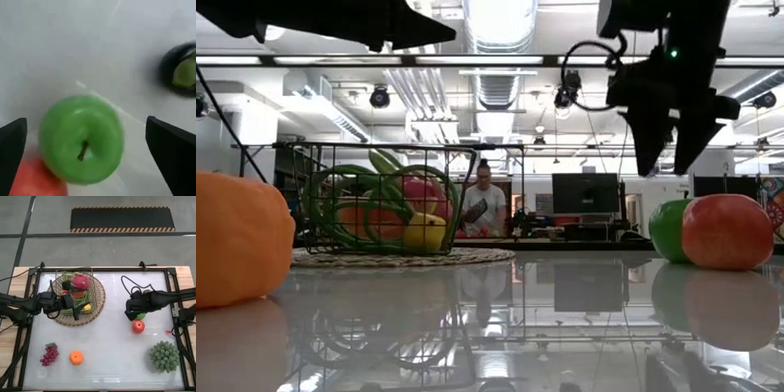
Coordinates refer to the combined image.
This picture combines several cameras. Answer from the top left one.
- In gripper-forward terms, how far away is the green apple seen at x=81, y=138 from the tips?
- 2.6 centimetres
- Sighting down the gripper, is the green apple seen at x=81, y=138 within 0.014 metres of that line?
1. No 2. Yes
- 1. No
